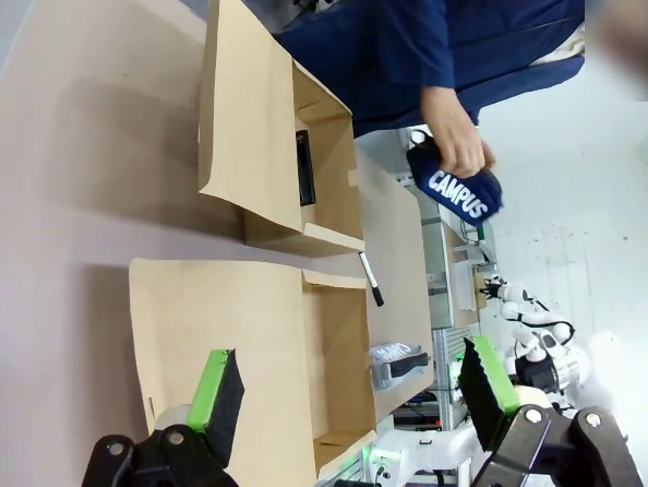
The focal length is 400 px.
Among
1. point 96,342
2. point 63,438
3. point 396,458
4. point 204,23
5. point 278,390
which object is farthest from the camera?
point 396,458

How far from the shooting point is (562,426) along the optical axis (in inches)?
3.36

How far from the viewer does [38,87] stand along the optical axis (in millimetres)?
261

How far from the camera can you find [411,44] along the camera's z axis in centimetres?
50.9

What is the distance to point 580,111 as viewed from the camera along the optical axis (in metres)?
2.504

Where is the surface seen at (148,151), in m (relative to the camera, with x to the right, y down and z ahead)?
(-0.179, -0.095, 0.371)

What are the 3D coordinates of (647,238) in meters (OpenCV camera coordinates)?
(2.873, -0.061, 2.681)

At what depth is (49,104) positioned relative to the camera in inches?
10.70

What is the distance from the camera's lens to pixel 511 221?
336.8 centimetres

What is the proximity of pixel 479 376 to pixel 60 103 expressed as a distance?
371mm

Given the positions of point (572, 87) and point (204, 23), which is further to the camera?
point (572, 87)

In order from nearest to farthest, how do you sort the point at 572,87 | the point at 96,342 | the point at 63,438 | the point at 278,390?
the point at 63,438 < the point at 96,342 < the point at 278,390 < the point at 572,87

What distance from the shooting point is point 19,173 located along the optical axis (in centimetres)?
24.7

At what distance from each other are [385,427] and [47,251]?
1.052 m

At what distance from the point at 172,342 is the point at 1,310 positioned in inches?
5.56

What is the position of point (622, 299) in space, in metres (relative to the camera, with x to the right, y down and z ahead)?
(2.598, 0.477, 2.732)

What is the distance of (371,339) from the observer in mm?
775

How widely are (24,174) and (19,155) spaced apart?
0.016 meters

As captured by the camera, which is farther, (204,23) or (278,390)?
(204,23)

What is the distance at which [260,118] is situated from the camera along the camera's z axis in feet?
1.248

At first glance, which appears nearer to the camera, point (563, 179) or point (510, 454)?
point (510, 454)

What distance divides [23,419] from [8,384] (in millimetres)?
30

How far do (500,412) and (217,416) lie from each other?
0.082 m
